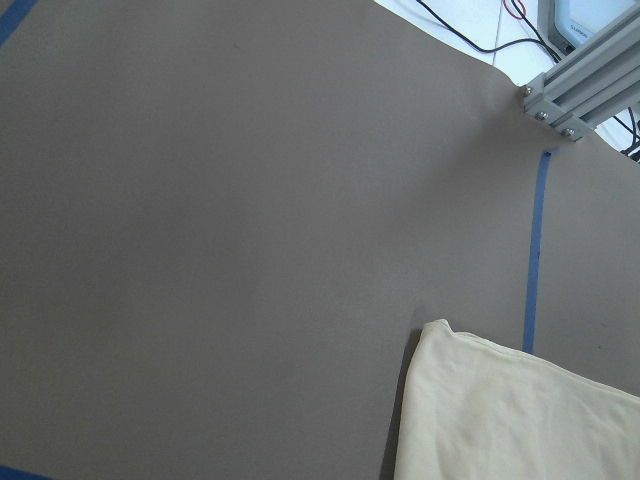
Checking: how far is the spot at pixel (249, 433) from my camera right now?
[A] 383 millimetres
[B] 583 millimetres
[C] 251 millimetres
[C]
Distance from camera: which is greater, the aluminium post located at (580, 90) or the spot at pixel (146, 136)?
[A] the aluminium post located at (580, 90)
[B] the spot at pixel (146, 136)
[A]
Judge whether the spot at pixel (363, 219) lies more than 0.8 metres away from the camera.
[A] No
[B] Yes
[A]
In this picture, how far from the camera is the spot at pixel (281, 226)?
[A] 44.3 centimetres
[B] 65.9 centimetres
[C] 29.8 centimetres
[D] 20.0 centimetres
[C]
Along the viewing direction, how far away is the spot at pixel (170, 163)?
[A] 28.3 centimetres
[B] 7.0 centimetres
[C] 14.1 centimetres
[A]
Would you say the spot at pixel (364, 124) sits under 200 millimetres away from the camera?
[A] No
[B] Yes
[A]
